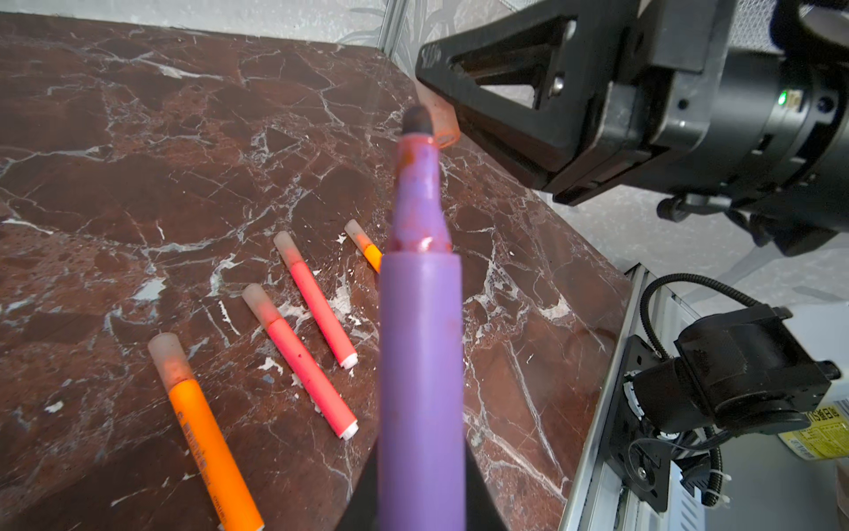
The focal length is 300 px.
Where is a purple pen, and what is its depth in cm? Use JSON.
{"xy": [422, 447], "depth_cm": 5.2}
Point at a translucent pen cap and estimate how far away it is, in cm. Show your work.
Pixel: (166, 351)
Edge pixels: (159, 334), (179, 382)
Size in pixels = √((179 - 159)² + (382 - 334)²) = 52 px
True size ≈ 3.5 cm
Depth = focal length × true size / size in pixels = 300 × 3.5 / 52 = 20.2 cm
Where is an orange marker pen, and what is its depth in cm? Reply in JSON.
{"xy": [234, 504], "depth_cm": 16.5}
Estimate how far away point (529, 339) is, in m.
0.35
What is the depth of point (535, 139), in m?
0.12
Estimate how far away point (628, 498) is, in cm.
28.0
